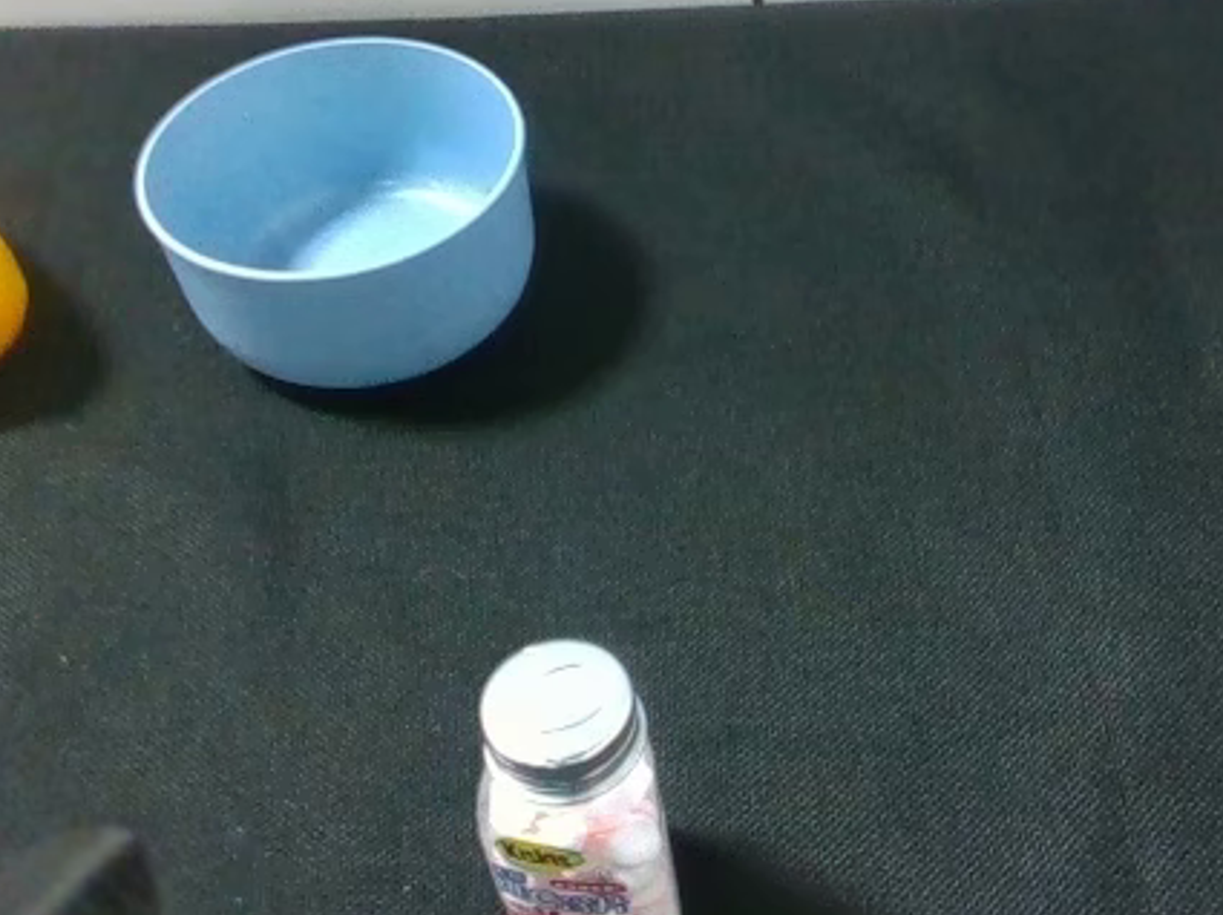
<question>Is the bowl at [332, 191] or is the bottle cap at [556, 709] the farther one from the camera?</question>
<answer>The bowl</answer>
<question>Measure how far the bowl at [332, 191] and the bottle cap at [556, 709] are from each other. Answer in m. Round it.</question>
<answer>0.27 meters</answer>
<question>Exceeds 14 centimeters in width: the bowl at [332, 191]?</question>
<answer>No</answer>
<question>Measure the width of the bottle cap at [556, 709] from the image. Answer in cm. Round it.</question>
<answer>3 centimeters</answer>
